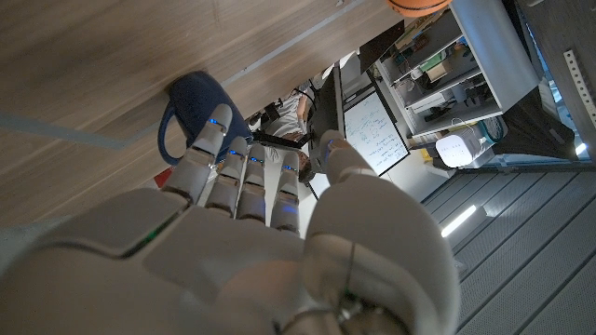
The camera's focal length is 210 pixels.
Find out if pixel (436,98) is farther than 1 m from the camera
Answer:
Yes
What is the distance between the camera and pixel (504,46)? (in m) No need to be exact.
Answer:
Estimated at 1.6 m.
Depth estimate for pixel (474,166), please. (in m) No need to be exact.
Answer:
Estimated at 2.1 m.
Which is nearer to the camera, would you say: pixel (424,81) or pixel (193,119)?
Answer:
Pretty sure it's pixel (193,119).
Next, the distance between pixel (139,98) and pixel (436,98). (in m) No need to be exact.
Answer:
I'd say 2.5 m.
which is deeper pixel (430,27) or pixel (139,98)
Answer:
Farther: pixel (430,27)
